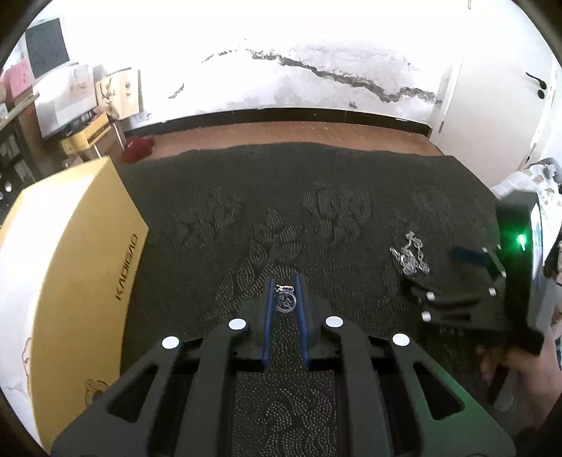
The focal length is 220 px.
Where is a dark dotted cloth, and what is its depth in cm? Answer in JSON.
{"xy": [231, 218], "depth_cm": 24.1}
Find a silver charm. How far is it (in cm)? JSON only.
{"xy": [285, 292], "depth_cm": 12.3}
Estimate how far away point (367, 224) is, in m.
0.240
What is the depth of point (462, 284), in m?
0.186
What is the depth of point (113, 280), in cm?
14.7
